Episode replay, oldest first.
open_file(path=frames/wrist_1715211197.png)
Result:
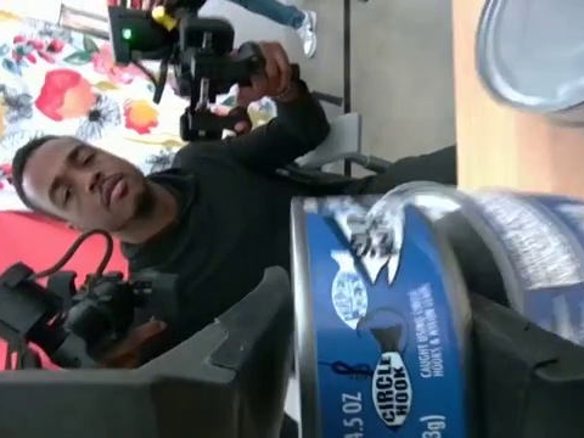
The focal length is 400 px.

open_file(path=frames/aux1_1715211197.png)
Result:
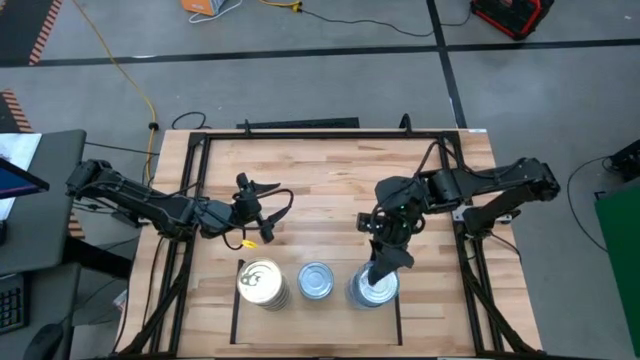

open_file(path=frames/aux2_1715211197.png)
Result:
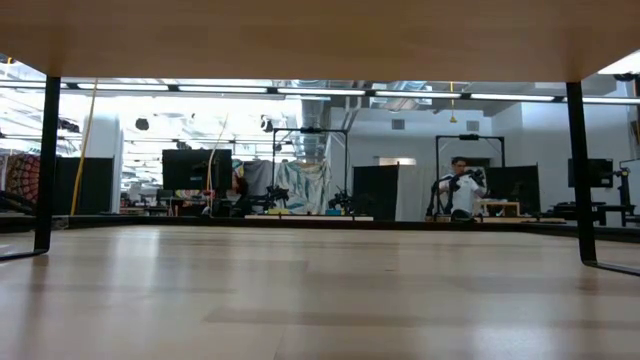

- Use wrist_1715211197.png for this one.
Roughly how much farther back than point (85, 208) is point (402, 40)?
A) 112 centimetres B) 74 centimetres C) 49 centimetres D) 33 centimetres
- A)
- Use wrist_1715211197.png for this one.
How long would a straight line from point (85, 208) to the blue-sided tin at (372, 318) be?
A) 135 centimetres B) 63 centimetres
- B)
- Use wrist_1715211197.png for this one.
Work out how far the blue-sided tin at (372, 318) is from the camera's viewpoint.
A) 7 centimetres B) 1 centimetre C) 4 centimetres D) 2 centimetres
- A)
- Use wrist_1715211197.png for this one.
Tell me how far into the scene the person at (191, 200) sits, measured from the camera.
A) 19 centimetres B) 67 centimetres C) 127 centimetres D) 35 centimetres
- B)
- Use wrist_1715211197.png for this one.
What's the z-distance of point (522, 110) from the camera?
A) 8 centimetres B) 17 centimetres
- B)
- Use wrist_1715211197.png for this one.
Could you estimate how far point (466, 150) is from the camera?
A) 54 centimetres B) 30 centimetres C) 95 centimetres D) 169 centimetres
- B)
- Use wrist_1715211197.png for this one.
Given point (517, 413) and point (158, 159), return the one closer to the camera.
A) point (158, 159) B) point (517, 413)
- B)
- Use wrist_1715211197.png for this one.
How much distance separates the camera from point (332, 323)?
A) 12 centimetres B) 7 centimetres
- B)
